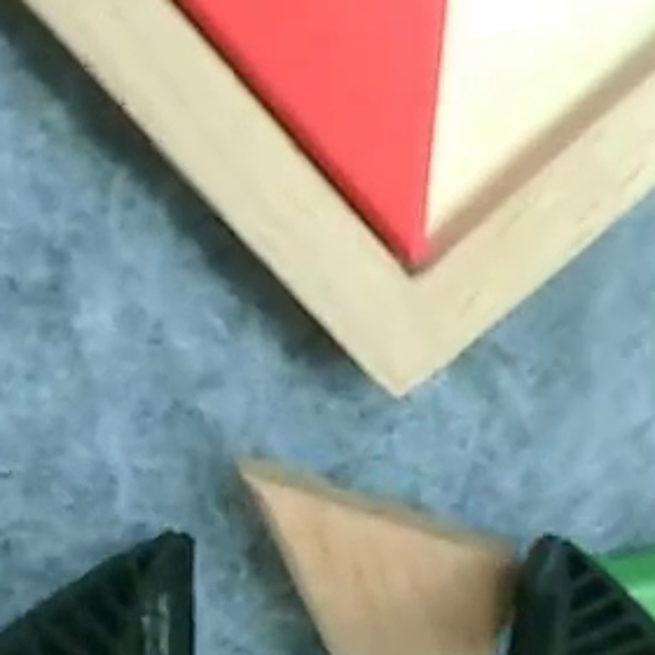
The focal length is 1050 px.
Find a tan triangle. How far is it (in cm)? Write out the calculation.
Location: (408, 595)
Edges: (320, 636), (507, 542)
Size in pixels = √((507 − 320)² + (636 − 542)²) = 209 px
Real size ≈ 2.5 cm
Distance from the camera = focal length × real size / size in pixels = 1050 × 2.5 / 209 = 12.6 cm
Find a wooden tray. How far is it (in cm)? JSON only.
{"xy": [621, 15], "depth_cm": 10.7}
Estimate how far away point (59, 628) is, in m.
0.104
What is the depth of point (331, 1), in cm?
9.8
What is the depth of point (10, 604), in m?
0.124
